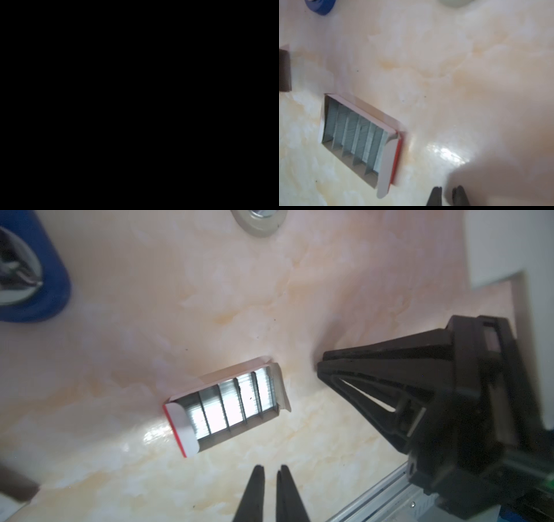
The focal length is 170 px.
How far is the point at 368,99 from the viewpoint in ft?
0.444

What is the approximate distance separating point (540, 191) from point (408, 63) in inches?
3.78

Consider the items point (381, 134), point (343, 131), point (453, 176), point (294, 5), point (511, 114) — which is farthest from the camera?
point (294, 5)

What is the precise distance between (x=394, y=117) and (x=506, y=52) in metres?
0.080

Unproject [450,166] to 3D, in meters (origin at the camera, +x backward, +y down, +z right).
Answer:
(-0.098, 0.034, 0.020)

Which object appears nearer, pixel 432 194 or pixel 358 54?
pixel 432 194

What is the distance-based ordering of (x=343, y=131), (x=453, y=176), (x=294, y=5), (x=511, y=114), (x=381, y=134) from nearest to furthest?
(x=511, y=114), (x=453, y=176), (x=381, y=134), (x=343, y=131), (x=294, y=5)

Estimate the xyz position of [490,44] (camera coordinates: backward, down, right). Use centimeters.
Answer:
(-8.0, -2.8, 3.7)

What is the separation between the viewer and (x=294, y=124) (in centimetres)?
20.3

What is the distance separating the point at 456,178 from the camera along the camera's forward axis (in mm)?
97

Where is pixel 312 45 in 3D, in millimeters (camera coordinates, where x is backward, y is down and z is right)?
(-175, -49, -92)

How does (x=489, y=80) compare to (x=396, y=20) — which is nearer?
(x=489, y=80)

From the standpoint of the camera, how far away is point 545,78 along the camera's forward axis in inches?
2.64

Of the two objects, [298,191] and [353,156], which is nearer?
[353,156]

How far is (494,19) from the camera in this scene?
0.258 ft

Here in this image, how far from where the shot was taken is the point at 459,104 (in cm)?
9.2

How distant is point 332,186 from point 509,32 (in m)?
0.180

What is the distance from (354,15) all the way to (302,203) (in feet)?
0.607

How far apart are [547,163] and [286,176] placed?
0.834 feet

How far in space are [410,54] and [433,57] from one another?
17 mm

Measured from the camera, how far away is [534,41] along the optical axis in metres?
0.069

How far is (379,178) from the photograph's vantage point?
4.73 inches

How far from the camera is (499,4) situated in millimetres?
77
